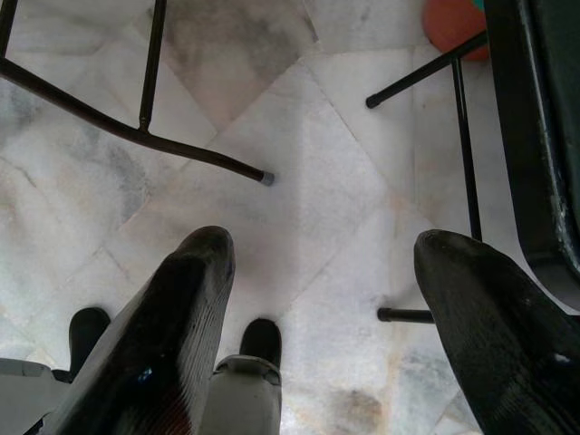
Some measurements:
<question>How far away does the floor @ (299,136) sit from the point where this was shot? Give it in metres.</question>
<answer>0.712 metres.</answer>
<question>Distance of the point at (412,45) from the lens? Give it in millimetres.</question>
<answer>770 millimetres.</answer>
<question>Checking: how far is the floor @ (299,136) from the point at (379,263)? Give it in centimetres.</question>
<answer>28.3 centimetres.</answer>
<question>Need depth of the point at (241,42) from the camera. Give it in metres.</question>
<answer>0.754 metres.</answer>
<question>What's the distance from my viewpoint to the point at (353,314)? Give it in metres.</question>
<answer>0.646 metres.</answer>
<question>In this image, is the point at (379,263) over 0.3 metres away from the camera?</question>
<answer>Yep.</answer>
